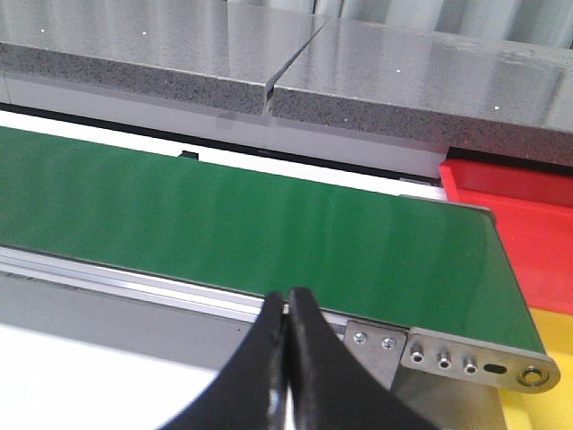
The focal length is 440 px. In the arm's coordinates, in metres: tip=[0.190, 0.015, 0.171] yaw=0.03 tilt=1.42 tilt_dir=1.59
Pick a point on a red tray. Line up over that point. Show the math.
Red tray: at (509, 223)
Where the gripper would land: below the picture
Gap right in the picture: about 0.253 m
Gap up in the picture: about 0.328 m
Picture right, in the arm's axes = (cos(yaw), sin(yaw)) = (cos(0.03), sin(0.03)) = (1.000, 0.030)
Picture up, in the arm's axes = (-sin(yaw), cos(yaw)) = (-0.030, 1.000)
Move = gap right * picture right + gap up * picture up = 0.253 * (1.000, 0.030) + 0.328 * (-0.030, 1.000) = (0.243, 0.336) m
Target = tip + move = (0.190, 0.015) + (0.243, 0.336) = (0.433, 0.351) m
Distance to move = sqrt(0.243^2 + 0.336^2) = 0.415 m
Lined up before the move (within 0.02 m)? 0.415 >= 0.02, so no
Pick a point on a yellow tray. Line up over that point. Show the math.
Yellow tray: at (545, 408)
Where the gripper would land: below the picture
Gap right in the picture: about 0.180 m
Gap up in the picture: about 0.104 m
Picture right, in the arm's axes = (cos(yaw), sin(yaw)) = (cos(0.03), sin(0.03)) = (1.000, 0.030)
Picture up, in the arm's axes = (-sin(yaw), cos(yaw)) = (-0.030, 1.000)
Move = gap right * picture right + gap up * picture up = 0.180 * (1.000, 0.030) + 0.104 * (-0.030, 1.000) = (0.177, 0.109) m
Target = tip + move = (0.190, 0.015) + (0.177, 0.109) = (0.367, 0.124) m
Distance to move = sqrt(0.177^2 + 0.109^2) = 0.208 m
Lined up before the move (within 0.02 m)? 0.208 >= 0.02, so no
